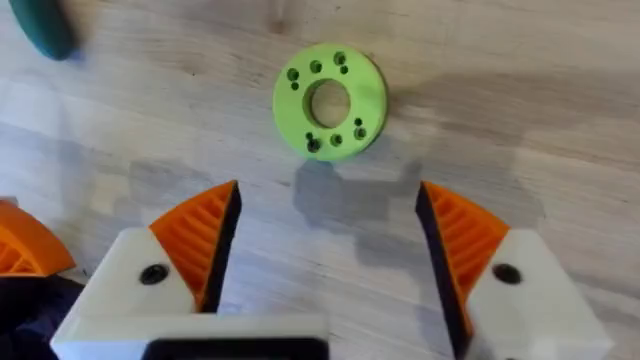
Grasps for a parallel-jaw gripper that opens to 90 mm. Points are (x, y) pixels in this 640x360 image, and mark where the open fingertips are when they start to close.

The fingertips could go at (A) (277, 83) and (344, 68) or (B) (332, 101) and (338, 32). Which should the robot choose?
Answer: B

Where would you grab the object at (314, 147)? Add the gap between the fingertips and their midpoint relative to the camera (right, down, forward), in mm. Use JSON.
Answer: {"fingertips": [[277, 134], [385, 142]], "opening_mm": 90, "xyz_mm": [4, -30, 298]}

